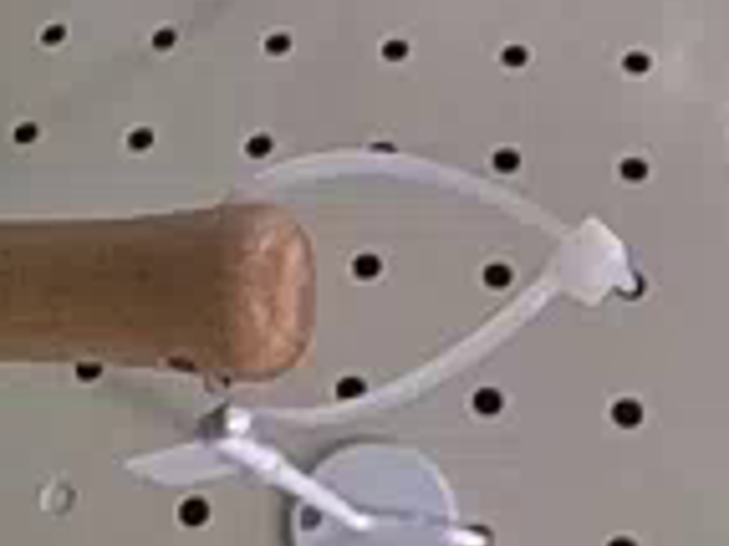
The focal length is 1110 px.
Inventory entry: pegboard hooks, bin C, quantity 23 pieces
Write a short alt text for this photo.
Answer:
A rounded wooden handle and a loop of white plastic strap in front of a grey board with rows of dark holes.
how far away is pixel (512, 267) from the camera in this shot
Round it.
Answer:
24cm
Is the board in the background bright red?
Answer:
No, the board is grey.
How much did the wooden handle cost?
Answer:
I can't tell what it cost from a photo.
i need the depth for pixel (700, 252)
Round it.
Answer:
24cm
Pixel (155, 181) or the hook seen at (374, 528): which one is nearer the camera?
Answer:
The hook seen at (374, 528)
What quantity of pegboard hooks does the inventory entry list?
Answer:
23 pieces
